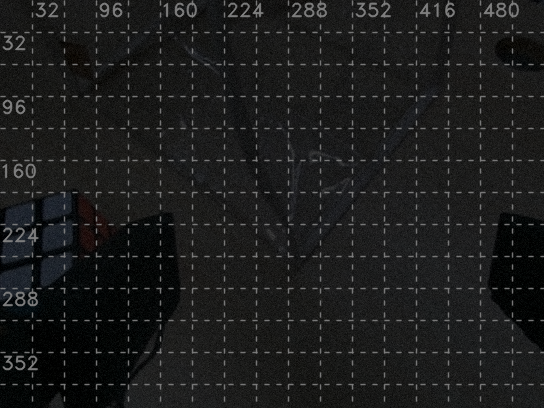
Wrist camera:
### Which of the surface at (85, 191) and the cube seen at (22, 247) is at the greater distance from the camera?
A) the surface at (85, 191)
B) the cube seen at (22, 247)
A)

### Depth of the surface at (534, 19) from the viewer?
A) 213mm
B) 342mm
B)

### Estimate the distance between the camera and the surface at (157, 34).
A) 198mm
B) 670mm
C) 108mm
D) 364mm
D)

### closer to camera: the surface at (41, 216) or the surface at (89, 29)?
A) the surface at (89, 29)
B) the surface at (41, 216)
B)

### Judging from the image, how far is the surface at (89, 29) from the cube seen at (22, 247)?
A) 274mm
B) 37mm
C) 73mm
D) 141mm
A)

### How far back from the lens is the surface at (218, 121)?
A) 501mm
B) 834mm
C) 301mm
C)

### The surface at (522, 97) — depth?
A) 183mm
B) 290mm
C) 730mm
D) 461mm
B)

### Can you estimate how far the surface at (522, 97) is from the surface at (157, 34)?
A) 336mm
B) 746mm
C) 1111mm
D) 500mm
A)

